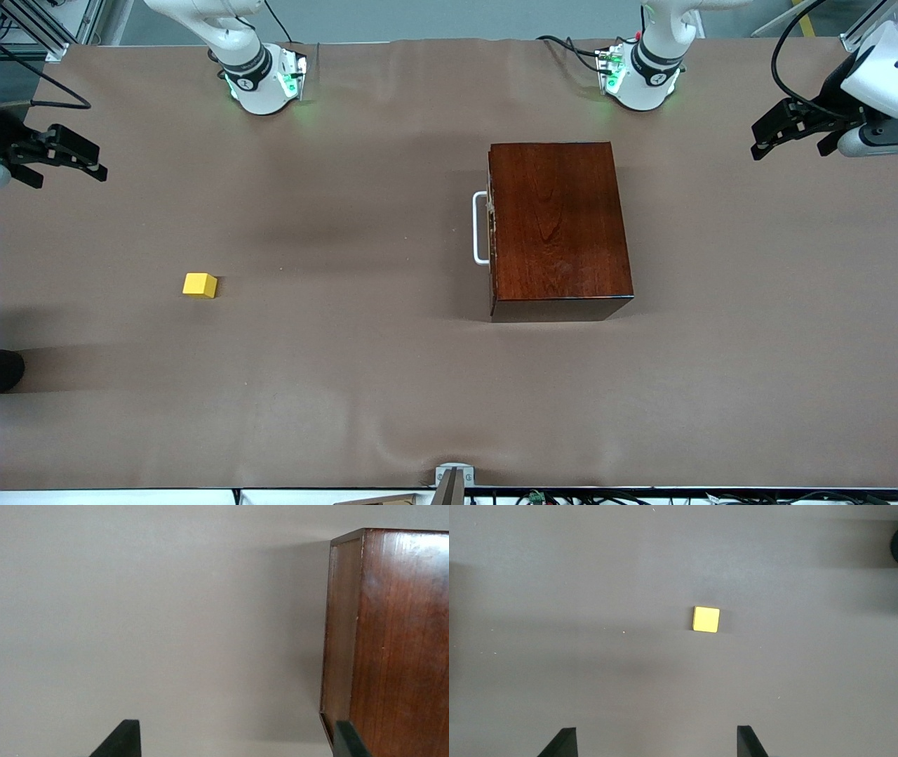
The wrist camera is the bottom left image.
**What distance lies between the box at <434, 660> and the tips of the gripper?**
0.356 meters

